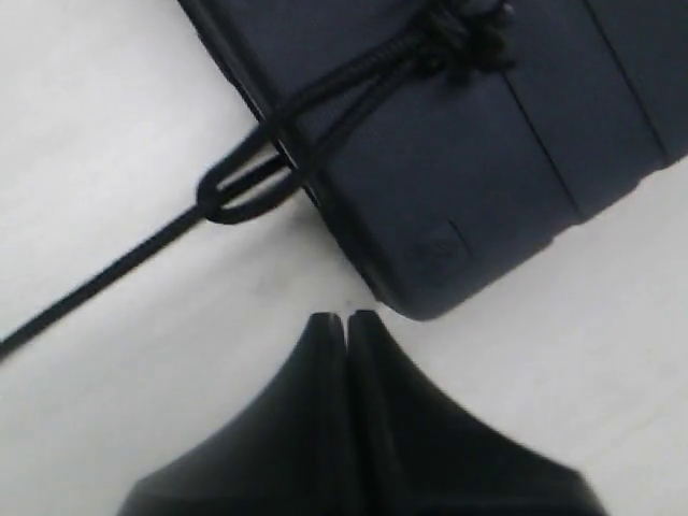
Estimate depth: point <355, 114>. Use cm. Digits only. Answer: 17.5
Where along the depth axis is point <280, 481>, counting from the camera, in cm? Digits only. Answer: 5.6
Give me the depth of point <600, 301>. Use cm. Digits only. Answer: 26.7
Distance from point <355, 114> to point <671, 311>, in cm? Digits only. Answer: 20.6
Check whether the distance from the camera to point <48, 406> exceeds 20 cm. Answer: Yes.
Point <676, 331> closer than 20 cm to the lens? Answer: No.
